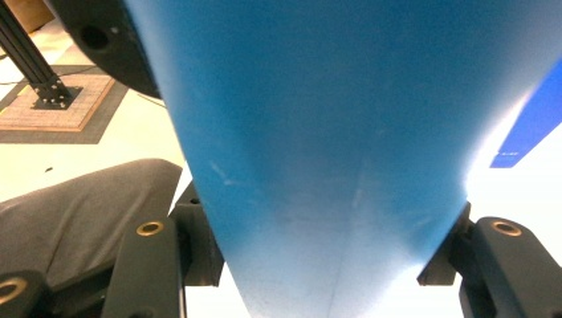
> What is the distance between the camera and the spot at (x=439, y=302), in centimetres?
Around 23.9cm.
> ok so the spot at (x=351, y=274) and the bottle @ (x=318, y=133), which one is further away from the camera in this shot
Looks like the spot at (x=351, y=274).
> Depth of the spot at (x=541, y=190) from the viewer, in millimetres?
Close to 312mm.
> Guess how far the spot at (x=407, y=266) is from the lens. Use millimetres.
Close to 66mm.
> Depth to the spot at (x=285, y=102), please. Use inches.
About 1.4in from the camera.
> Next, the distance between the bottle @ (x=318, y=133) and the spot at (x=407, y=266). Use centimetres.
Estimated: 4.7cm.
